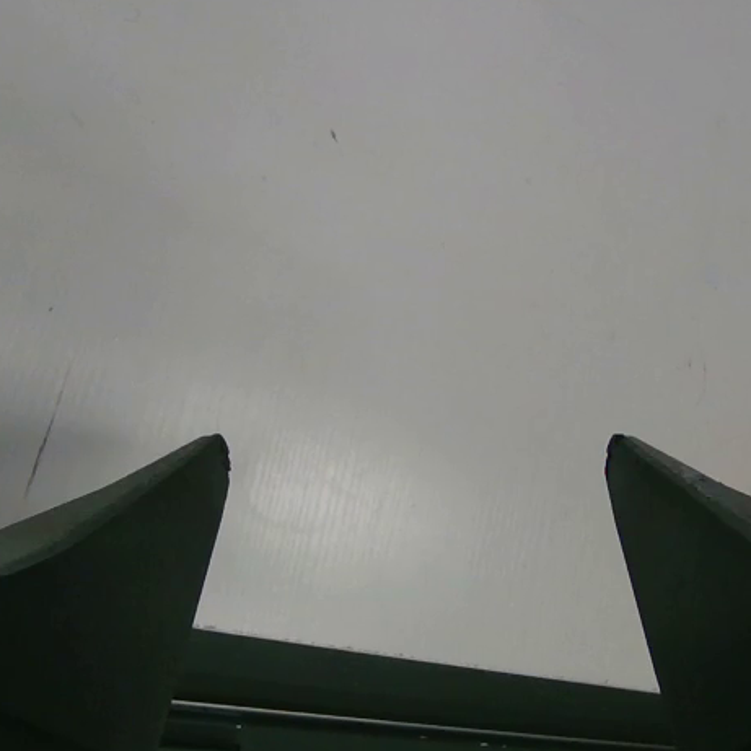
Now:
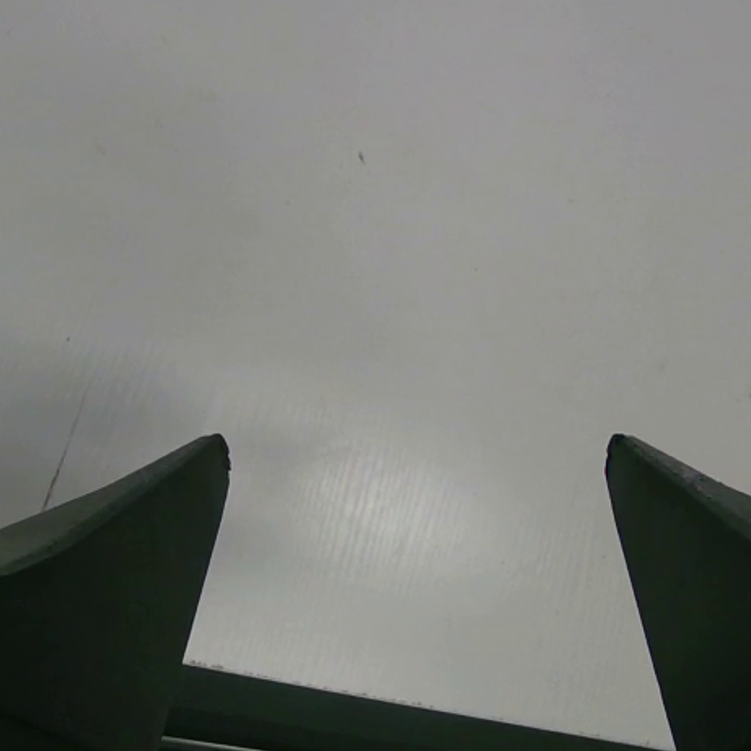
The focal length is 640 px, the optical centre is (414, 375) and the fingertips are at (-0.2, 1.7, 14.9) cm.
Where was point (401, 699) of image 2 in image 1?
[384, 651]
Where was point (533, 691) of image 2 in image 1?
[502, 639]
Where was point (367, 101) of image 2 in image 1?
[337, 83]
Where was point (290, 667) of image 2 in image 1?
[278, 624]
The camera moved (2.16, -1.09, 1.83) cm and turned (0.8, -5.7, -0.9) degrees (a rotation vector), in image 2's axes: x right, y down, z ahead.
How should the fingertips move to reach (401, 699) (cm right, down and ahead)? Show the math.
Match in image 1: (384, 651)
Lens distortion: small
With the camera's turn undone = (384, 651) rotated by (-0.8, 5.7, 0.9) degrees = (443, 662)
Parallax in x = 443 - 401 = 42 px
Pixels from centre = 443 - 414 = 29 px
Depth = (focal length * move right - pixels from centre * move ahead) / parallax = (640 * 2.16 - 29 * 1.83) / 42 = (1382.4 - 53.07) / 42 = 1329.33 / 42 = 31.7 cm
Right of the camera ≈ -0.6 cm
Down from the camera ≈ 16.2 cm
Offset = (right, down, depth) - fingertips = (-0.6, 16.2, 31.7) - (-0.2, 1.7, 14.9) = (-0.4, 14.5, 16.8) cm
Between the fingers? no
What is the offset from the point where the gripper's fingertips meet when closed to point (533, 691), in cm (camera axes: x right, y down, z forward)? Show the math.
Match in image 1: (502, 639)
Lens distortion: small
With the camera's turn undone = (502, 639) rotated by (-0.8, 5.7, 0.9) degrees = (564, 656)
Parallax in y = 656 - 691 = -35 px
Pixels from centre = 656 - 375 = 281 px
Depth = (focal length * move down - pixels from centre * move ahead) / parallax = (640 * (-1.09) - 281 * 1.83) / (-35) = (-697.6 - 514.23) / (-35) = -1211.83 / (-35) = 34.6 cm
Right of the camera ≈ 6.6 cm
Down from the camera ≈ 17.3 cm
Offset = (right, down, depth) - fingertips = (6.6, 17.3, 34.6) - (-0.2, 1.7, 14.9) = (6.8, 15.6, 19.7) cm
Between the fingers? no
